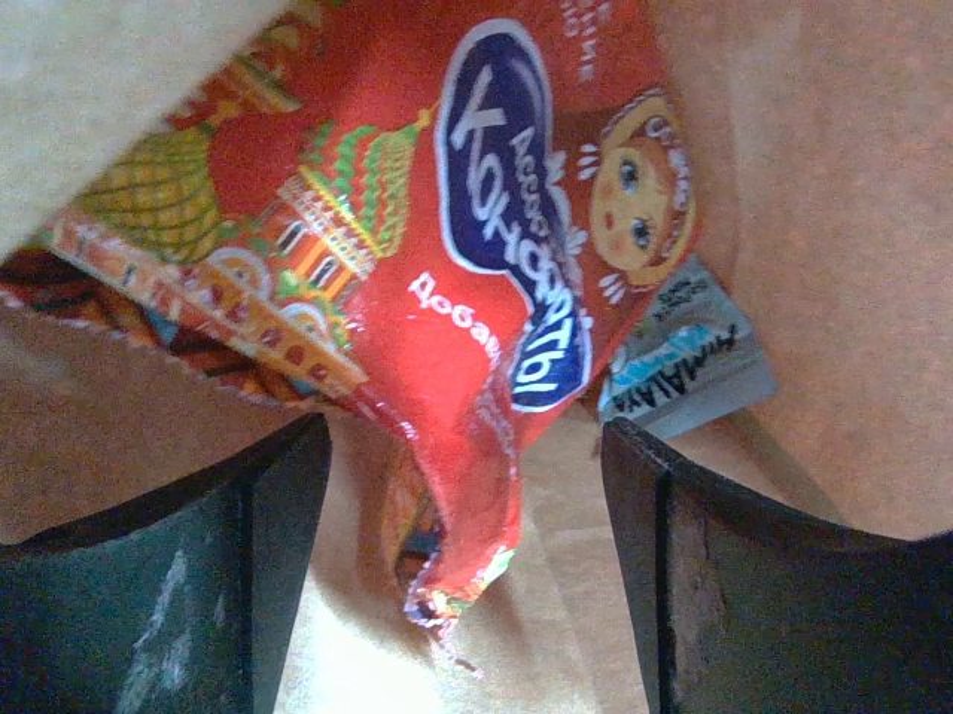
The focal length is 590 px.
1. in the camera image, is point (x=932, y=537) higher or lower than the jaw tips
lower
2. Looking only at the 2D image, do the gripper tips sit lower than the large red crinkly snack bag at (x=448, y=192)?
yes
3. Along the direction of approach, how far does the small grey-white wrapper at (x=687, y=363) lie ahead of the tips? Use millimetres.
100 mm
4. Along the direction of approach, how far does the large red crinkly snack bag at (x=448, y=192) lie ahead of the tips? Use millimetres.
26 mm
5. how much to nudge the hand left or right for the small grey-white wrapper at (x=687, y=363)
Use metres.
0.103 m to the right
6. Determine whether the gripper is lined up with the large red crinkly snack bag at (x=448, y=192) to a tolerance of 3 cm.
no
